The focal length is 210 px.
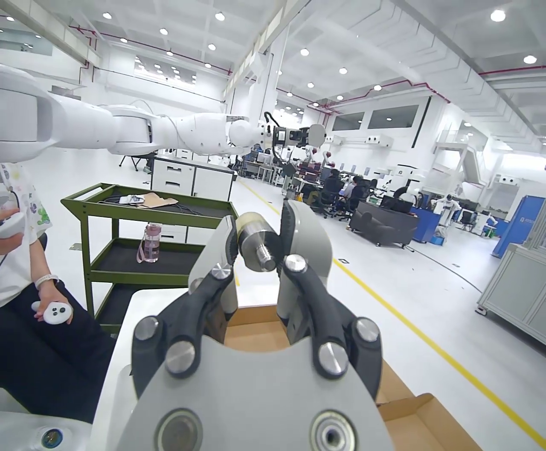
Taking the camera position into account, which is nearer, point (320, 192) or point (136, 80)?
point (320, 192)

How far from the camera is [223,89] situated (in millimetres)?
6306

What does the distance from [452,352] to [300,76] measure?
6613mm

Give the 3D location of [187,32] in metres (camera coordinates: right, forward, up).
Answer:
(-1.956, 4.818, 4.530)

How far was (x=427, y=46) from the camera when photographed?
2620 millimetres

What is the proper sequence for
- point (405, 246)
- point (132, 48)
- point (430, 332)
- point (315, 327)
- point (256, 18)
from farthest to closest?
point (132, 48), point (256, 18), point (405, 246), point (430, 332), point (315, 327)

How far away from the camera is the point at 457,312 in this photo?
1829 millimetres

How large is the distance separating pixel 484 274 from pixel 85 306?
477.0 cm

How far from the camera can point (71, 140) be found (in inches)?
13.64

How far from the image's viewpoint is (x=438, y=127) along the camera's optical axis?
466.6 cm

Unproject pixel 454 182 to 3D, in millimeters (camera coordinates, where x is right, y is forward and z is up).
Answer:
(4877, 4962, 856)

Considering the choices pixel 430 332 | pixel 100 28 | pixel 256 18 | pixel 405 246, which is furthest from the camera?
pixel 100 28

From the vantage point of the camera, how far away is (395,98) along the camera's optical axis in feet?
18.20

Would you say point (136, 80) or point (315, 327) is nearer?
point (315, 327)

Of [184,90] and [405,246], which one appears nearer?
[405,246]

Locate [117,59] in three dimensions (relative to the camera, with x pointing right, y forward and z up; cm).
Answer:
(-440.0, 565.5, 459.0)

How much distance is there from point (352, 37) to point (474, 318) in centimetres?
427.5

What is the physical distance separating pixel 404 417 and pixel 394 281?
214.0 centimetres

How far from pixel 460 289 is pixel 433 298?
2.186 feet

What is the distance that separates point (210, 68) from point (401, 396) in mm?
7841

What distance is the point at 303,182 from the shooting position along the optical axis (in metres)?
4.71

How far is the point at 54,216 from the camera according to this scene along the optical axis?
198.5 cm

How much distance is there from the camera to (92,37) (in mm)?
5222
